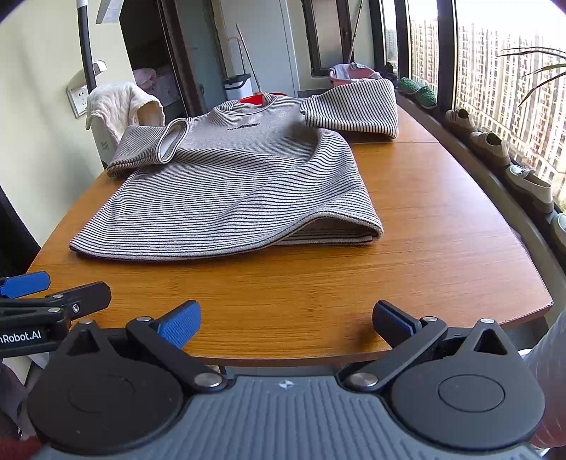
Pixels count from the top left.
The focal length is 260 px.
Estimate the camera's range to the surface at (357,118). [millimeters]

~318 millimeters

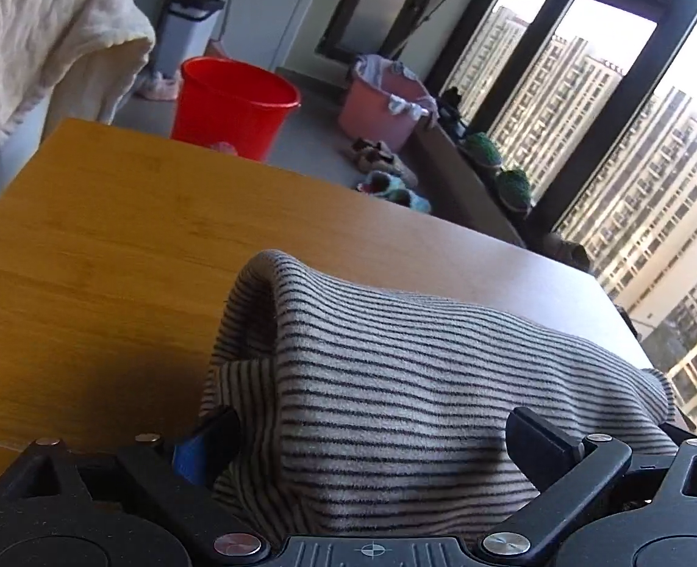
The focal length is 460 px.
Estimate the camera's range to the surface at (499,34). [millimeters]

~2025 millimeters

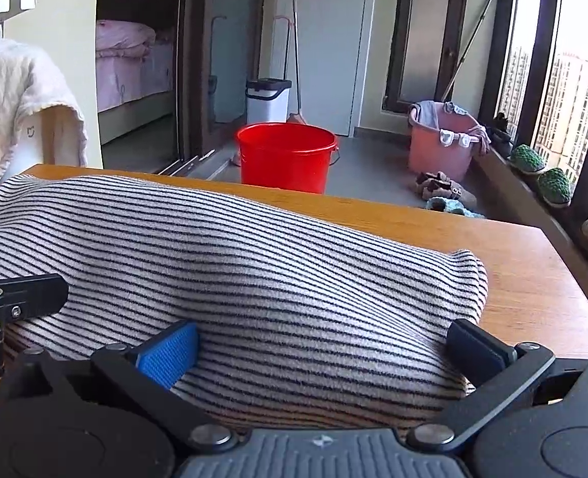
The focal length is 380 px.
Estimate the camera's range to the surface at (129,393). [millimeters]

~68 millimeters

